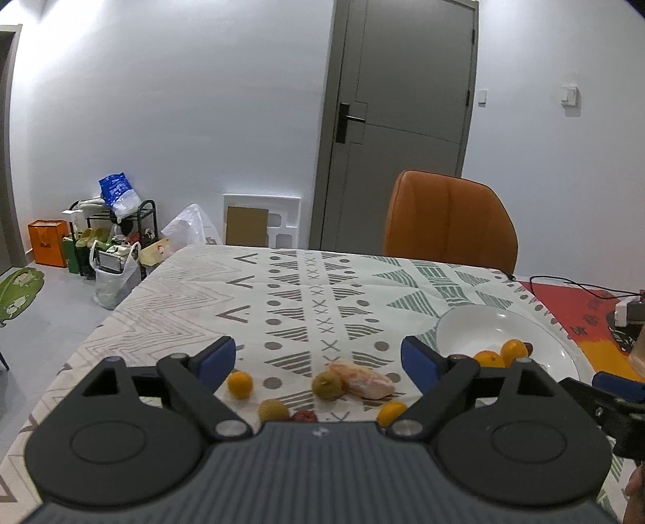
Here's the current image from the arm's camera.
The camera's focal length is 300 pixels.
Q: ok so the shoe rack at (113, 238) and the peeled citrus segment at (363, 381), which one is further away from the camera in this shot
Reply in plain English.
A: When the shoe rack at (113, 238) and the peeled citrus segment at (363, 381) are compared by camera distance, the farther is the shoe rack.
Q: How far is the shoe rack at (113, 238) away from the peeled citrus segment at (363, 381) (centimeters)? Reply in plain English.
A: The peeled citrus segment at (363, 381) lies at a distance from the shoe rack at (113, 238) of about 180cm.
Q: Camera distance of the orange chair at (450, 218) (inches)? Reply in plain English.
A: From where the picture was taken, the orange chair at (450, 218) is about 33in away.
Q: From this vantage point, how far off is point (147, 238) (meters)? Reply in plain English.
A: Point (147, 238) has a depth from the camera of 1.65m.
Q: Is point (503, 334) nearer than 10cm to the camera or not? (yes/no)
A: No
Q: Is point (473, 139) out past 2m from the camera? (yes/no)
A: No
